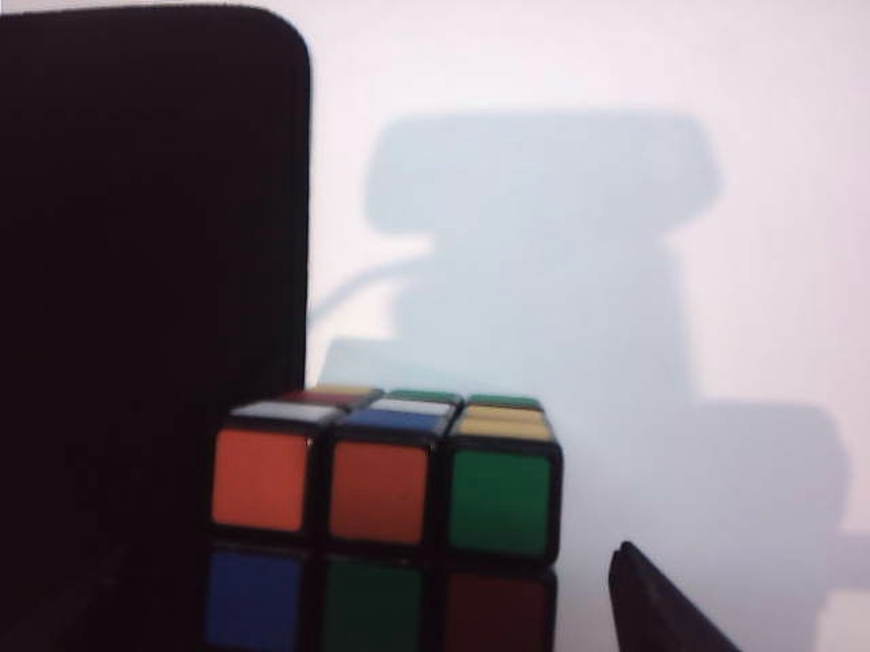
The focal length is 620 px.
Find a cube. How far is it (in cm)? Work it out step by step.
Position in the image: (269, 440)
Endpoints: (215, 459), (317, 473)
Apparent size = √((317 − 215)² + (473 − 459)²) = 103 px
Real size ≈ 1.7 cm
Depth = focal length × real size / apparent size = 620 × 1.7 / 103 = 10.2 cm
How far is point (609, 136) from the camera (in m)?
0.151
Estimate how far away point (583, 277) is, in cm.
15.2
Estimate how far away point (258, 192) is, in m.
0.155
